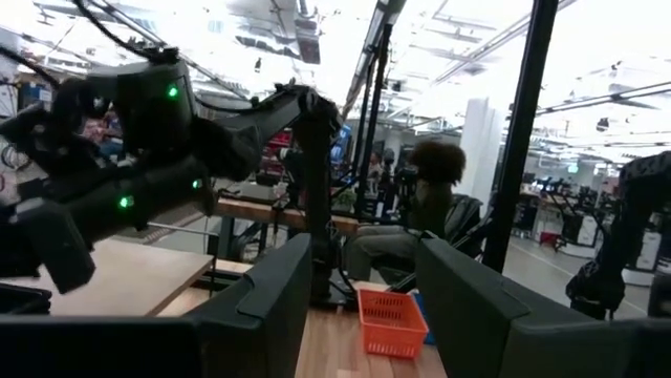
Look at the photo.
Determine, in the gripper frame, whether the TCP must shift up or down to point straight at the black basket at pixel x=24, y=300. The gripper should go down.
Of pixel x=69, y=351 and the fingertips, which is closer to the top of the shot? The fingertips are closer to the top edge than pixel x=69, y=351.
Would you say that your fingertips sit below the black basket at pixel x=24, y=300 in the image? No.
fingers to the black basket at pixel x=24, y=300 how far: Around 25 centimeters, I'd say.
